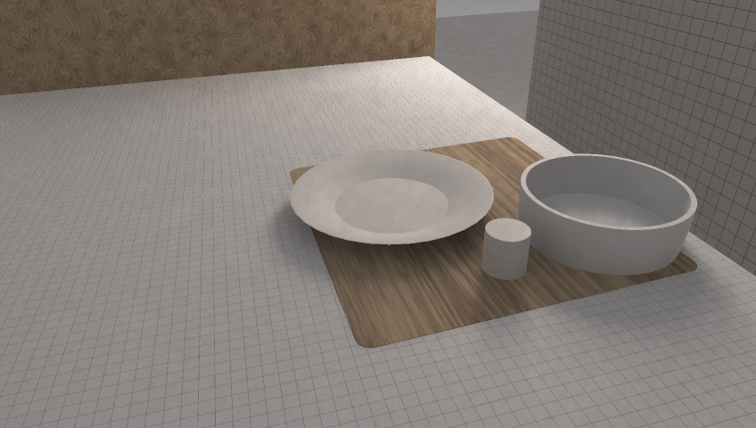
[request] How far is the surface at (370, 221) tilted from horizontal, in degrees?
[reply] 0
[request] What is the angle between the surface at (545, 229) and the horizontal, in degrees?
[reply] 88
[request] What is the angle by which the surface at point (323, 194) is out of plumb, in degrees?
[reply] 68
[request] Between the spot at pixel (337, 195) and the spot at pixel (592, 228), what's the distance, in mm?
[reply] 261
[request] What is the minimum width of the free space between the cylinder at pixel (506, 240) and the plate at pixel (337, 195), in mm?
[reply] 23
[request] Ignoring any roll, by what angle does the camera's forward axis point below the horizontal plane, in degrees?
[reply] 30
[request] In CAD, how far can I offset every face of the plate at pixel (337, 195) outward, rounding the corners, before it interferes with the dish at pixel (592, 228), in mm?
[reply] 24
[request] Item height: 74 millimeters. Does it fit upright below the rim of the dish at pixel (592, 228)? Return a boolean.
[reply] False
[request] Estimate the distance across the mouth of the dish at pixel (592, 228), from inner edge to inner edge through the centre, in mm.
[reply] 140
